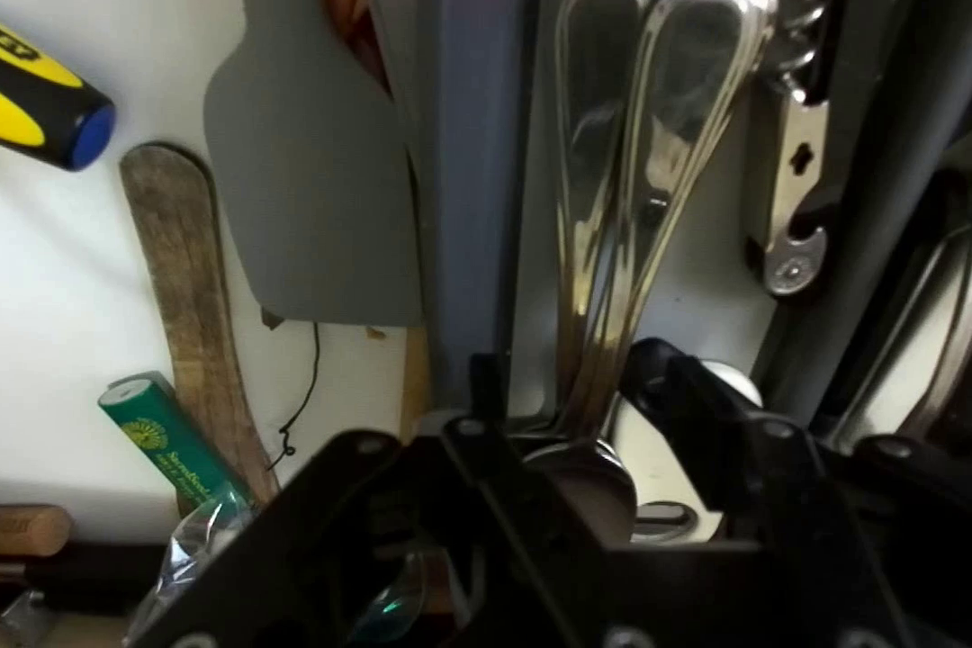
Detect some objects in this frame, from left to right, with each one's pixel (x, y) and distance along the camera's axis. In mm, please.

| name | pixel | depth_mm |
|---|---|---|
| green tube | [139, 406] | 242 |
| clear plastic wrapper | [204, 532] | 263 |
| gray spatula | [309, 153] | 177 |
| metal spoon | [594, 40] | 148 |
| metal spoon | [694, 58] | 148 |
| metal corkscrew | [789, 114] | 152 |

